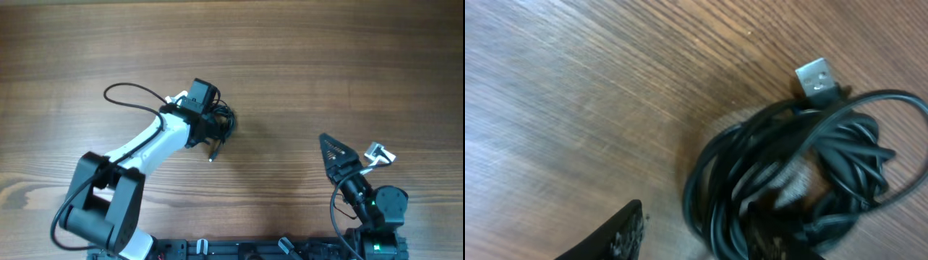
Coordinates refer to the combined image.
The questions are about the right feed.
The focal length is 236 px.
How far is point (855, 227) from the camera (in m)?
0.145
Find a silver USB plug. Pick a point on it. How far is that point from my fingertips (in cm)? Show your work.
Where the fingertips would meet: pixel (694, 213), depth ~ 9.5 cm
Silver USB plug: pixel (819, 78), depth ~ 11.7 cm
Ahead = object depth - fingertip depth = 11.7 - 9.5 = 2.2 cm
Right of the fingertips ~ 6.2 cm
Down from the fingertips ~ -6.0 cm
Total distance = sqrt(ahead**2 + right**2 + down**2) = sqrt(2.2**2 + 6.2**2 + (-6.0)**2) = 8.9 cm
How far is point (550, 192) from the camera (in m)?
0.106
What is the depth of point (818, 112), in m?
0.110
